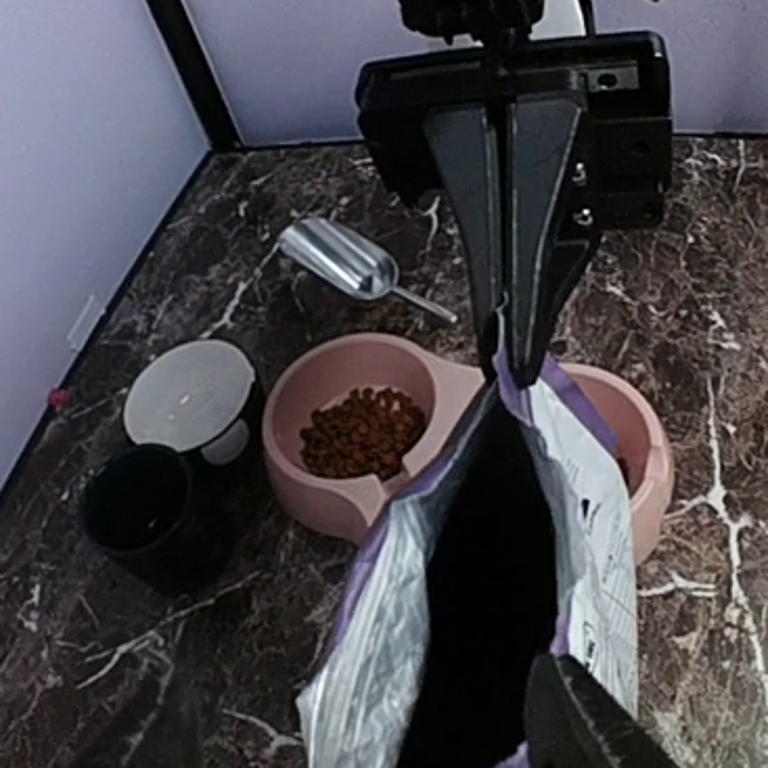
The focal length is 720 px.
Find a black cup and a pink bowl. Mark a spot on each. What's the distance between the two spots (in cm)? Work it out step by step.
Black cup: at (187, 551), depth ≈ 46.3 cm
Pink bowl: at (340, 509), depth ≈ 47.5 cm
Gap across the image ≈ 10.8 cm
Depth gap = 47.5 - 46.3 = 1.2 cm
Straight-line distance = sqrt(gap across the image^2 + depth gap^2) = sqrt(10.8^2 + 1.2^2) = 10.9 cm
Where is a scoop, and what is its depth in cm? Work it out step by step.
Pixel: (331, 250)
Edges: (291, 224), (426, 311)
Size in the image = sqrt((426 - 291)^2 + (311 - 224)^2) = 161 px
Real size ≈ 14.5 cm
Distance from the camera = focal length * real size / size in the image = 720 * 14.5 / 161 = 64.8 cm
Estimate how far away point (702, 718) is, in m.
0.344
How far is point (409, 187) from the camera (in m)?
0.254
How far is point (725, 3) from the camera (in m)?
0.634
